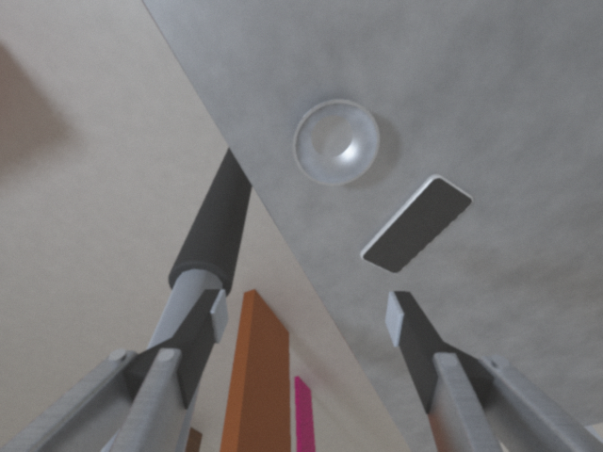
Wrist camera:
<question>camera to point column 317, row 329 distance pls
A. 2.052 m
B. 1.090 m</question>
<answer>A</answer>
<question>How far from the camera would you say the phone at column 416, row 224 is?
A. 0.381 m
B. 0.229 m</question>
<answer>A</answer>
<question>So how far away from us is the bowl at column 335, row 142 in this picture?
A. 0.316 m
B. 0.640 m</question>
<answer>A</answer>
